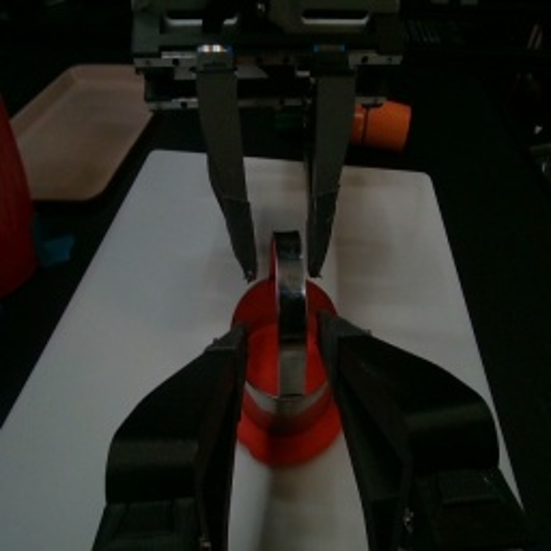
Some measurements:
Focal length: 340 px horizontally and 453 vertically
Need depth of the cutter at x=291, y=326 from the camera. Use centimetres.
12.5 cm.

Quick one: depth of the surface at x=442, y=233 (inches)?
9.9 in.

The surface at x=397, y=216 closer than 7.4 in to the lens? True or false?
False.

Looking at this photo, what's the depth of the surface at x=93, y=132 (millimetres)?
342 mm.

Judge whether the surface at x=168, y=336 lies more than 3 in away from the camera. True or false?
True.

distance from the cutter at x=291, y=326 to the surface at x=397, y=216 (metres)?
0.172 m.

